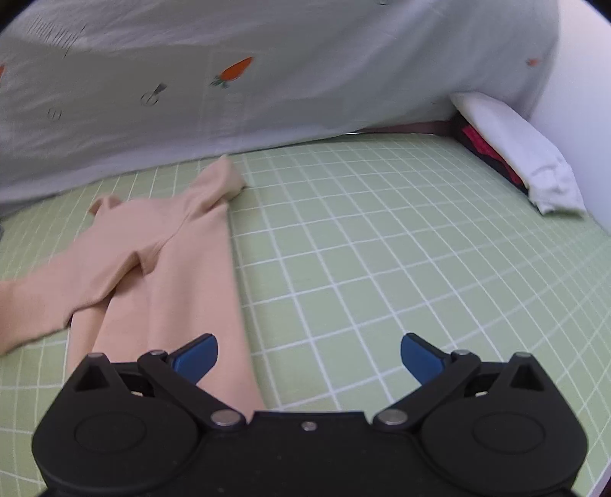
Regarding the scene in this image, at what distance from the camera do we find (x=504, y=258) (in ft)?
1.007

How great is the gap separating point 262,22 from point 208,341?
429 millimetres

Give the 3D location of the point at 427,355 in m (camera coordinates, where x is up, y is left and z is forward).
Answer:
(-0.035, -0.044, 0.100)

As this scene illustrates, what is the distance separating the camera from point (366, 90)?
0.431 meters

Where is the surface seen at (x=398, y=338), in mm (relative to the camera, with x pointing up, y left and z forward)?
(-61, -72, 227)

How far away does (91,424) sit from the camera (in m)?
0.042

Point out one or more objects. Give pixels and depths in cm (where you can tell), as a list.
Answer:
- sleeve [46, 298]
- folded white cloth [512, 152]: 42.9 cm
- mat [382, 248]: 30.3 cm

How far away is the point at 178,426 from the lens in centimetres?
4.9

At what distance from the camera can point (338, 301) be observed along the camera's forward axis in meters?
0.252

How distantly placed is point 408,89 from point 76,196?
64.6 centimetres

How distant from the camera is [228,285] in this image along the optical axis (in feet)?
0.742

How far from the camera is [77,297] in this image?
0.688 feet

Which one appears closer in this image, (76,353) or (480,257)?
(76,353)

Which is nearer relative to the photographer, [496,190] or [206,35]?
[206,35]

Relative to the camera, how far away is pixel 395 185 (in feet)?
1.321

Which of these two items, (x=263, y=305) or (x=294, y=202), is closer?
(x=263, y=305)

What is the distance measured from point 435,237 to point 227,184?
0.252 metres

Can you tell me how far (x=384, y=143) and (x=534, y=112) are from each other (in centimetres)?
50.4
